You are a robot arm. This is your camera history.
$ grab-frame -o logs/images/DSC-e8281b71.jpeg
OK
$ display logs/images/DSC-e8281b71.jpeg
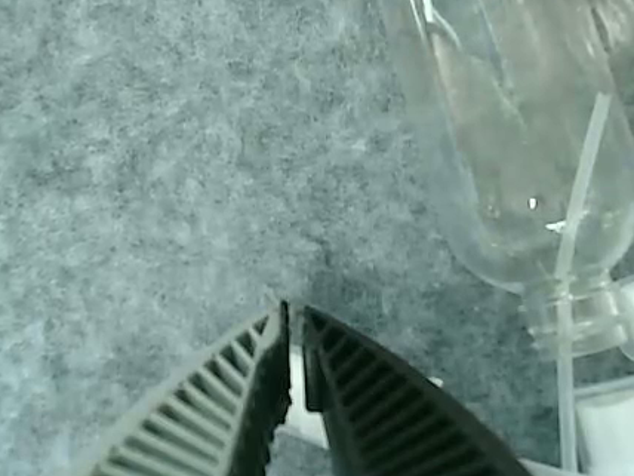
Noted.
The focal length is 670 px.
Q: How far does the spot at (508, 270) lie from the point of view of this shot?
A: around 131 mm
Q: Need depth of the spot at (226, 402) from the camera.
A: around 105 mm
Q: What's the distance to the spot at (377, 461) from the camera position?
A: around 94 mm
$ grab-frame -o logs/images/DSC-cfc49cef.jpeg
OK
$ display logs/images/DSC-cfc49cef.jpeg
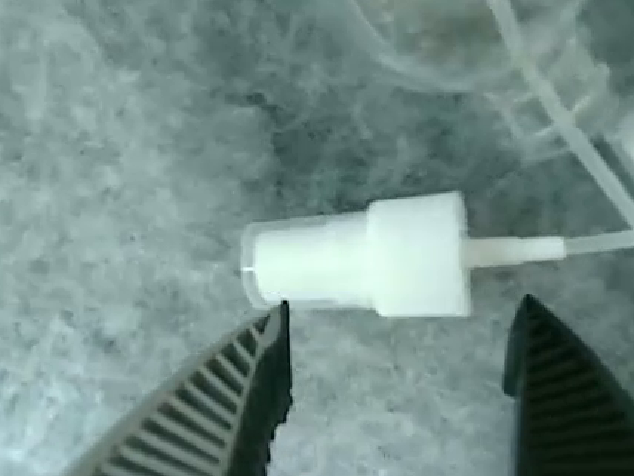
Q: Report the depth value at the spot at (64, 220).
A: around 153 mm
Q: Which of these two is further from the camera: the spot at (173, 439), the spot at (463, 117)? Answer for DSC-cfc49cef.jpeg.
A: the spot at (463, 117)
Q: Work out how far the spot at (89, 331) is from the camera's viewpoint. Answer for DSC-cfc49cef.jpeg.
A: around 161 mm
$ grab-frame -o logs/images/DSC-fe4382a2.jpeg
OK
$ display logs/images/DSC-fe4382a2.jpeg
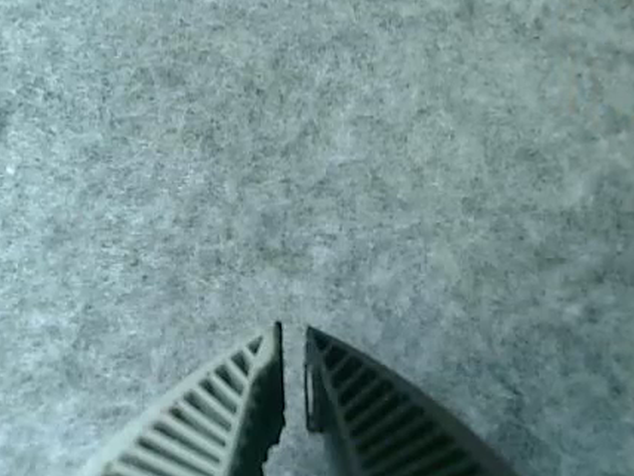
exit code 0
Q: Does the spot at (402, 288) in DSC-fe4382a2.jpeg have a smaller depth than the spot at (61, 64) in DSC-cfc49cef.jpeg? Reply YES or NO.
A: NO
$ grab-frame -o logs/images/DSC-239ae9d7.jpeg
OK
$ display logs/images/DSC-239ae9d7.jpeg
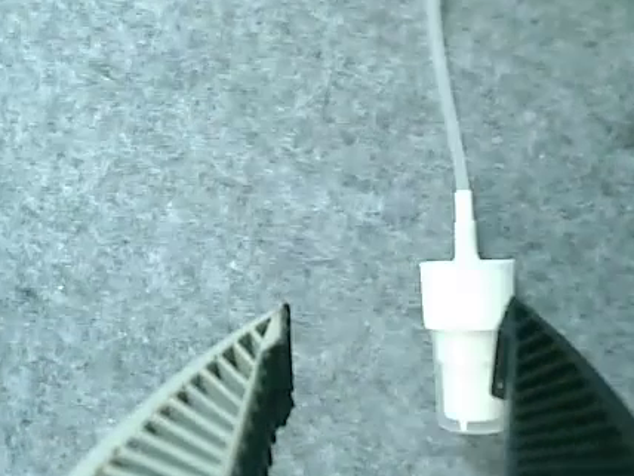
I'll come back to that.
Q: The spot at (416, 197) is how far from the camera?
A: around 171 mm
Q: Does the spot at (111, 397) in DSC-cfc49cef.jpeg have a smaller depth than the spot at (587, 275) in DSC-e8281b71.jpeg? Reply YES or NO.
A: NO
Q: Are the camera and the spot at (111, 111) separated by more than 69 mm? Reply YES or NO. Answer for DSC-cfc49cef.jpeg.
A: YES
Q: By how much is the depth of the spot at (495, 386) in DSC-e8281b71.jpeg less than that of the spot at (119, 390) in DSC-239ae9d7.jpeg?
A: 75 mm
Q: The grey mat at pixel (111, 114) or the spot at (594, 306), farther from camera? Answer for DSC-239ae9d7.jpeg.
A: the grey mat at pixel (111, 114)
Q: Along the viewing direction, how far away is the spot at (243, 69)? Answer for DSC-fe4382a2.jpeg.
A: around 192 mm
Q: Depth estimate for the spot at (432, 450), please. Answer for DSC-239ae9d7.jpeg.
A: around 177 mm
